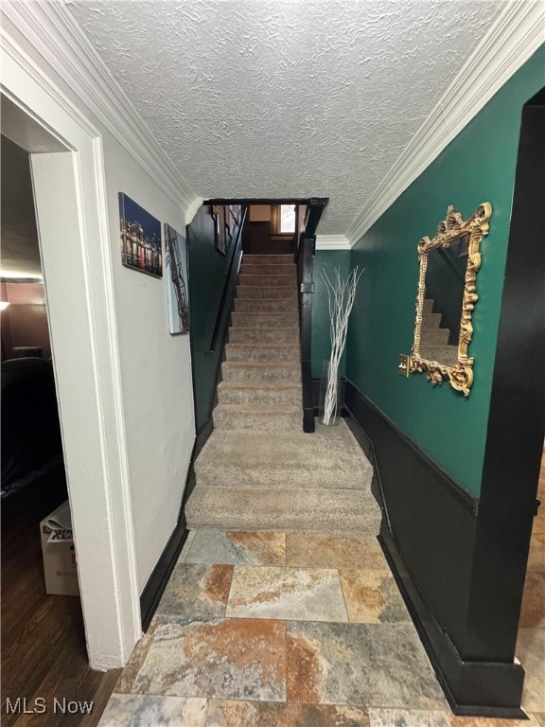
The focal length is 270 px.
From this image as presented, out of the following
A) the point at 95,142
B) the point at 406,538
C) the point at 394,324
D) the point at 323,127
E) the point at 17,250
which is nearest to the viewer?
the point at 95,142

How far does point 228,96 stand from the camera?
98cm

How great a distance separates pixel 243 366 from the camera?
9.69ft

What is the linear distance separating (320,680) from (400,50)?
220 cm

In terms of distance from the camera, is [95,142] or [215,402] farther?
[215,402]

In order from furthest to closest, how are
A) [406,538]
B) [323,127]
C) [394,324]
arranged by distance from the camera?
[394,324], [406,538], [323,127]

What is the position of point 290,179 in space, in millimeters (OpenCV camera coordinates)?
(109, -1083, 1611)

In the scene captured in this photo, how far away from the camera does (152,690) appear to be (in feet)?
3.42

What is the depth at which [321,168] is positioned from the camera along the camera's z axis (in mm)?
1486

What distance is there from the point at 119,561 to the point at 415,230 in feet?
6.82

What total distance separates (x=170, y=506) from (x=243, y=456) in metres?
0.61

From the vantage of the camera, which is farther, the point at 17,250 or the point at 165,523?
the point at 17,250

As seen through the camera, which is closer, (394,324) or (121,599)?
(121,599)

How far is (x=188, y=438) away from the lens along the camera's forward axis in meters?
2.01

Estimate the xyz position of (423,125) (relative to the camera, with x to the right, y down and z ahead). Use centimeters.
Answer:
(63, -100, 115)

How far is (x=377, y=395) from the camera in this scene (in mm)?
2018

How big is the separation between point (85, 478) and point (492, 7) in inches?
74.2

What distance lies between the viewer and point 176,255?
5.67 feet

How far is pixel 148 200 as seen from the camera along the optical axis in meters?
1.39

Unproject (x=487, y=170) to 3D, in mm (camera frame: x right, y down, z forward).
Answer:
(732, -655, 931)

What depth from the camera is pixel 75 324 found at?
0.95m

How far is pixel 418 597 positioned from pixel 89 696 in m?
1.41

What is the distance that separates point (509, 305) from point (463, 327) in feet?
0.54
